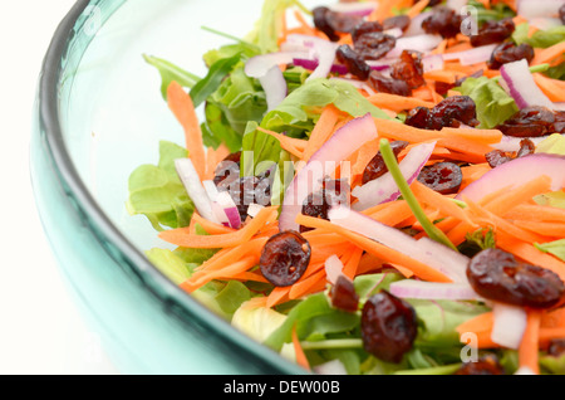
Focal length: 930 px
**Question:** Find the real distance, not the image one, between the baby lettuce leaf seen at x=161, y=190 and the dried cranberry seen at x=445, y=113. Roughly is fine. Answer in a sentence.
**Answer:** The dried cranberry seen at x=445, y=113 lies at a distance from the baby lettuce leaf seen at x=161, y=190 of about 93 mm.

**Question:** the baby lettuce leaf seen at x=161, y=190 or the sliced red onion seen at x=402, y=243 nearer to camera
Answer in a sentence.
**Answer:** Looking at the baby lettuce leaf seen at x=161, y=190 and the sliced red onion seen at x=402, y=243, the camera sits closer to the sliced red onion.

**Question:** How long is the shredded carrot seen at x=377, y=249, as best you can tell? Roughly is fine. Answer in a sentence.
**Answer:** The estimated length of the shredded carrot seen at x=377, y=249 is 42 mm.

**Question:** What distance is there between the sliced red onion seen at x=402, y=243 and the stem of lettuce seen at x=411, y=196? Roughly is fine. Answer in a sentence.
**Answer:** The distance separating the sliced red onion seen at x=402, y=243 and the stem of lettuce seen at x=411, y=196 is roughly 13 mm.

**Question:** Please, the length of the dried cranberry seen at x=445, y=113? Roughly is fine. Answer in a sentence.
**Answer:** The object referred to as the dried cranberry seen at x=445, y=113 is roughly 22 mm long.

**Question:** How long is the stem of lettuce seen at x=411, y=196, measured along its longest visible side? Roughly is fine. Answer in a sentence.
**Answer:** The estimate for the length of the stem of lettuce seen at x=411, y=196 is 34 mm.

